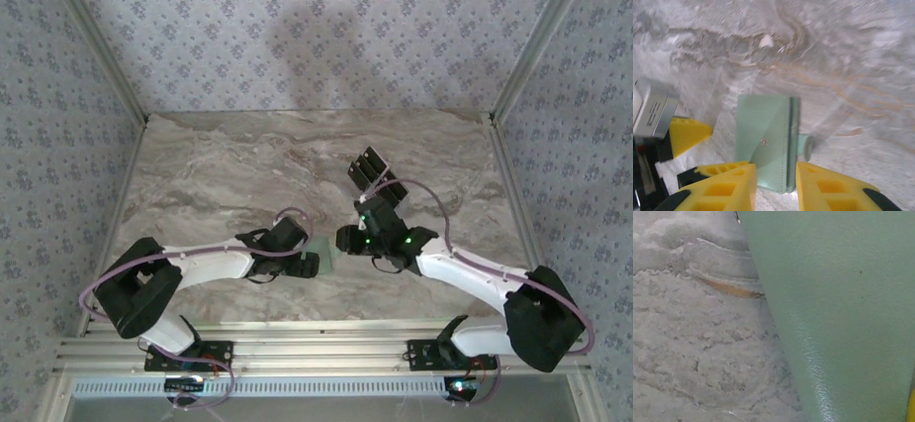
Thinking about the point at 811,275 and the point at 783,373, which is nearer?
the point at 811,275

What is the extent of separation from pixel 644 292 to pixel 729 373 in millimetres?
35

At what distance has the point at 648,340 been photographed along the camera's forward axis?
0.092m

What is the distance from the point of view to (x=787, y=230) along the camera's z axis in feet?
0.265

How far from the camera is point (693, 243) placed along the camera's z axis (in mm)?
91

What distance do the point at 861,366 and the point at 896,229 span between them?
37mm

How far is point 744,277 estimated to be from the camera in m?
0.098

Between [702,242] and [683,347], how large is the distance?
31 millimetres

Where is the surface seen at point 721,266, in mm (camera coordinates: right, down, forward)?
(-15, -15, 95)

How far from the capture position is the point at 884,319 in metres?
0.093

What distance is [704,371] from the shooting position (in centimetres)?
9.9

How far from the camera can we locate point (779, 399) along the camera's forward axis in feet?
0.353

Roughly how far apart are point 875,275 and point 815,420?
4.3 centimetres

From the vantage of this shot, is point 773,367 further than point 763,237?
Yes

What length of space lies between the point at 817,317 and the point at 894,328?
0.89 inches

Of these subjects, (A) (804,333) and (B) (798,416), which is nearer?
(A) (804,333)

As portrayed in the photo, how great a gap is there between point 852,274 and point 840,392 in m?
0.032

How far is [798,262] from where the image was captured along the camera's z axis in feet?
0.272

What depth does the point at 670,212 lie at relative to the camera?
8.8 centimetres

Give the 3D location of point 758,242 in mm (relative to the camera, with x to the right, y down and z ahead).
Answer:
(-4, -19, 82)

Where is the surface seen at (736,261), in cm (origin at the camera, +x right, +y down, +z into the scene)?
(-1.1, -1.6, 9.6)
